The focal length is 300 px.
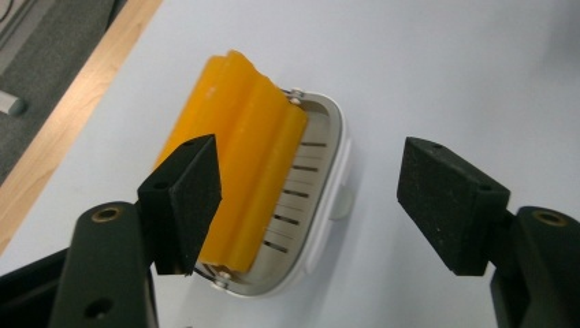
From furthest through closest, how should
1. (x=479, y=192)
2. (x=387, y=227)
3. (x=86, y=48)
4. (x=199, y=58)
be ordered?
(x=86, y=48) → (x=199, y=58) → (x=387, y=227) → (x=479, y=192)

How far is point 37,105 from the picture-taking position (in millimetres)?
1187

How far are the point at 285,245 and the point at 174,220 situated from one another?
103 mm

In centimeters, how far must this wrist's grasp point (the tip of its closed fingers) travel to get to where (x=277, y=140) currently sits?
7.7

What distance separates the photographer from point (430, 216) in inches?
3.64

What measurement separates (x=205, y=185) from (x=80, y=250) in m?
0.039

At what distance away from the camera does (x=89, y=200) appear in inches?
9.45

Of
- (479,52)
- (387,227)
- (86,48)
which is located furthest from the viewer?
(86,48)

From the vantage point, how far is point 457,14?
255mm

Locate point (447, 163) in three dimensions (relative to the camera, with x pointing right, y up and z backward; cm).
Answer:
(4.5, 0.0, -8.4)

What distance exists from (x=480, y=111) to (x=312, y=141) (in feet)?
0.456

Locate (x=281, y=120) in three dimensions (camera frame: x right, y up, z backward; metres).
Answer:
(-0.006, 0.027, -0.185)

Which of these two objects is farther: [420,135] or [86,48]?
[86,48]

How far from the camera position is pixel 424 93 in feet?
0.770

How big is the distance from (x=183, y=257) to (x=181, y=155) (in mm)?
30

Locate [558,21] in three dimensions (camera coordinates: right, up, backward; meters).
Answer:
(0.221, 0.118, -0.244)

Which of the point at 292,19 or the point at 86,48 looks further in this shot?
the point at 86,48

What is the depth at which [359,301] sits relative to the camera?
195mm

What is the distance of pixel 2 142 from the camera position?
45.33 inches

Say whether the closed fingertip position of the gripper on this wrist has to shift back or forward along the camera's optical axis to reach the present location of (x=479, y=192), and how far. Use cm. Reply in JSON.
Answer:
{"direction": "back", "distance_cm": 3.5}

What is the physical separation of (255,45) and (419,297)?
0.778 feet

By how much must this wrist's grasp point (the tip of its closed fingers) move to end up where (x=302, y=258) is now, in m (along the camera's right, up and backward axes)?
(0.002, -0.056, -0.053)

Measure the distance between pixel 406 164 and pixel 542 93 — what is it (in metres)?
0.201

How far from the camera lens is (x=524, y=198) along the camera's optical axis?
0.203 meters

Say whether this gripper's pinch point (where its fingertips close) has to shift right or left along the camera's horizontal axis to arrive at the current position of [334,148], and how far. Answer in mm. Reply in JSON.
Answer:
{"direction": "right", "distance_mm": 21}

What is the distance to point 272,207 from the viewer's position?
180mm

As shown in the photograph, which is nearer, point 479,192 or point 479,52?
point 479,192
